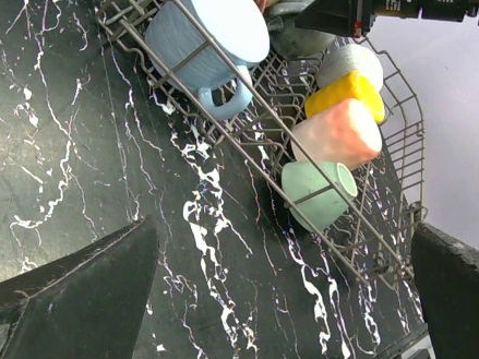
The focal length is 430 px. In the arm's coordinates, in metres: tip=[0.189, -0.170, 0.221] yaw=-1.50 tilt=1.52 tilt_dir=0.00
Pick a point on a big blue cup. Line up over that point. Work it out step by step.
Big blue cup: pixel (226, 11)
Going straight down, the gripper lands at: (26, 332)
Error right in the picture: about 0.041 m
Error up in the picture: about 0.282 m
Picture right, in the arm's axes = (cos(yaw), sin(yaw)) = (cos(-1.50), sin(-1.50)) = (0.071, -0.997)
Picture up, in the arm's axes = (-sin(yaw), cos(yaw)) = (0.997, 0.071)
Move = error right * picture right + error up * picture up = 0.041 * (0.071, -0.997) + 0.282 * (0.997, 0.071) = (0.284, -0.021) m
New position = tip + move = (0.189, -0.170) + (0.284, -0.021) = (0.473, -0.191) m
Distance to move = sqrt(0.284^2 + (-0.021)^2) = 0.285 m
Lined up before moving (within 0.02 m)? 0.285 >= 0.02, so no
